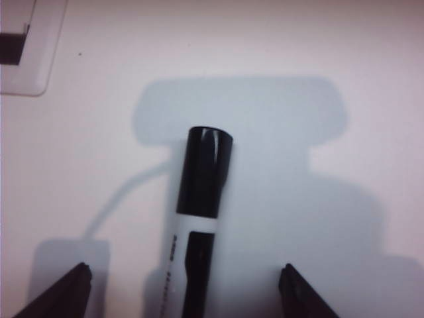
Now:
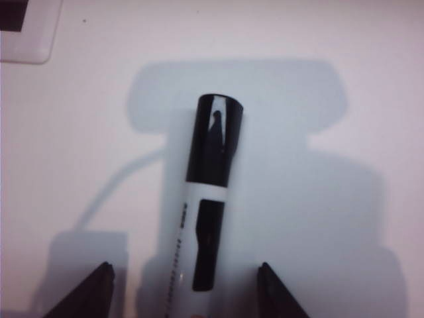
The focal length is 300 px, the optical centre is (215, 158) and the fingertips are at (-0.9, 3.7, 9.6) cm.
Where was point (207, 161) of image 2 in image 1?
[196, 194]
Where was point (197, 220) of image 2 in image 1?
[186, 253]
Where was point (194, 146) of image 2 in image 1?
[184, 178]
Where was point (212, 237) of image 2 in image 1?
[202, 269]
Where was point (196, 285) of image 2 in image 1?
[185, 316]
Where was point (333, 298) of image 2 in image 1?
out of view
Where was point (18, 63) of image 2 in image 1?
[15, 95]
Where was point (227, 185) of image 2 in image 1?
[217, 216]
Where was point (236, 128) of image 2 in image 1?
[226, 160]
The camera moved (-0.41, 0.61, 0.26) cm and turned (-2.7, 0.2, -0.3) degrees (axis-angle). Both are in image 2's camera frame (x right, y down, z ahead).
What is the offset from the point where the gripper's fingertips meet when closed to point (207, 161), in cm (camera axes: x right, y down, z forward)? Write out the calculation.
Same point in image 1: (196, 194)
Lens distortion: small
With the camera's turn undone = (196, 194) rotated by (2.7, -0.2, 0.3) degrees = (195, 180)
Disparity in y = 180 - 161 = 19 px
Pixels from centre = 180 - 158 = 22 px
Depth = (focal length * move down - pixels from centre * move ahead) / disparity = (300 * 0.61 - 22 * 0.26) / 19 = (183 - 5.72) / 19 = 177.28 / 19 = 9.3 cm
Right of the camera = (x - centre x) * depth / focal length = (207 - 215) * 9.3 / 300 = -0.2 cm
Down from the camera = (y - centre y) * depth / focal length = (161 - 158) * 9.3 / 300 = 0.1 cm
Offset = (right, down, depth) - fingertips = (-0.2, 0.1, 9.3) - (-0.9, 3.7, 9.6) = (0.7, -3.6, -0.3) cm
Between the fingers? no
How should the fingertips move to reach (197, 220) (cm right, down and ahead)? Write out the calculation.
Same point in image 1: (186, 253)
Lens distortion: small, but there's too little parallax to triangulate reliably
Depth by eye ~ 9.9 cm
Right of the camera = (x - centre x) * depth / focal length = (197 - 215) * 9.9 / 300 = -0.6 cm
Down from the camera = (y - centre y) * depth / focal length = (220 - 158) * 9.9 / 300 = 2.0 cm
Offset = (right, down, depth) - fingertips = (-0.6, 2.0, 9.9) - (-0.9, 3.7, 9.6) = (0.3, -1.7, 0.3) cm
Between the fingers? maybe
